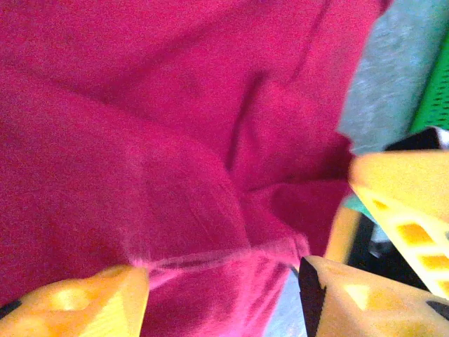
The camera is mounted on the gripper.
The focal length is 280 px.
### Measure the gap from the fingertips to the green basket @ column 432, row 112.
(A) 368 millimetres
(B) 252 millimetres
(A) 368 millimetres

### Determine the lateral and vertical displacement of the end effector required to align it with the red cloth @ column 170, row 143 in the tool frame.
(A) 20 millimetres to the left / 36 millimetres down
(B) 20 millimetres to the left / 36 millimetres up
(B) 20 millimetres to the left / 36 millimetres up

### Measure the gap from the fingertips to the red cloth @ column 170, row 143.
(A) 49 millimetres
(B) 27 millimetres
(A) 49 millimetres

